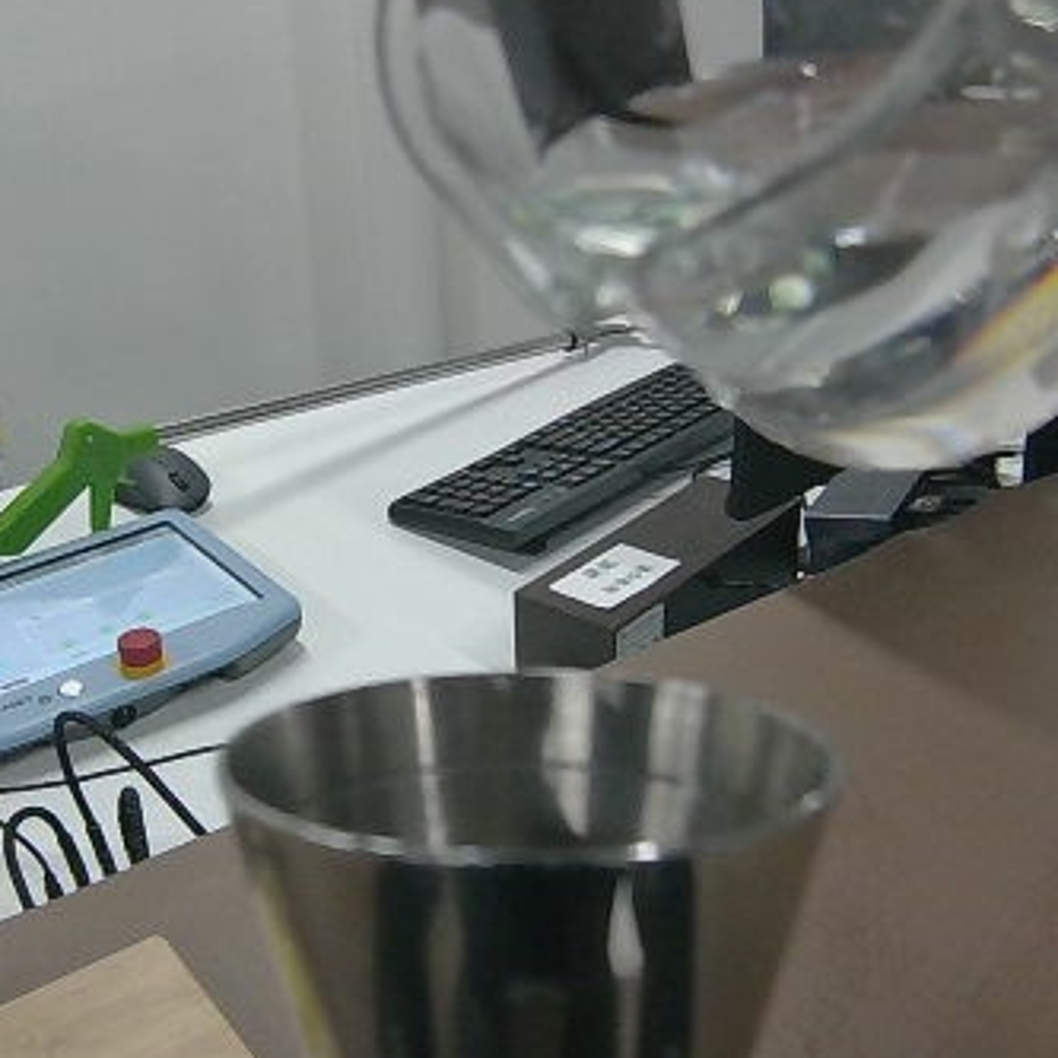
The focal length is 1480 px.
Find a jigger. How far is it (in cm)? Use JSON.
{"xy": [529, 884], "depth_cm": 9.6}
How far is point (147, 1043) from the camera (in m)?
0.549
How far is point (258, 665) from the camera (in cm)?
101.7
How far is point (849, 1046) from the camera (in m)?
0.546
